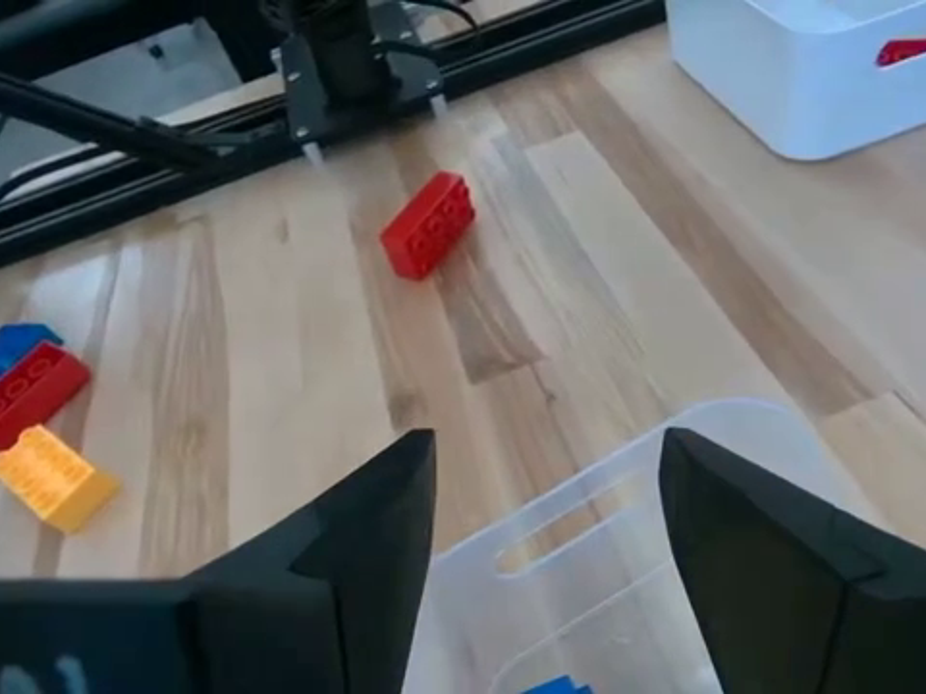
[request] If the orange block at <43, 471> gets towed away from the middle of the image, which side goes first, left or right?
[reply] left
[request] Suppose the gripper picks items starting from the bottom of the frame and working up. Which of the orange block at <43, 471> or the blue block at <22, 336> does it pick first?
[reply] the orange block
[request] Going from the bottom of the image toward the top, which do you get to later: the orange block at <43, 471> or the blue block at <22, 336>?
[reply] the blue block
